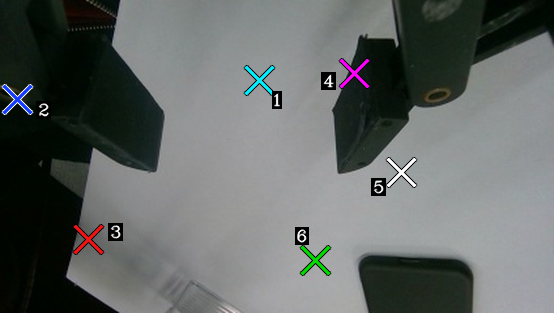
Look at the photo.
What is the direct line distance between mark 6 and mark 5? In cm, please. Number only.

12

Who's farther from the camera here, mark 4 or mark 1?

mark 1

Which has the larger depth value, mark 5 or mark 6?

mark 6

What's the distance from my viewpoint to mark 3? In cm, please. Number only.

37

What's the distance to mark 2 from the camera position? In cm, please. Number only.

7

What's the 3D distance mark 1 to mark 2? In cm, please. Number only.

13

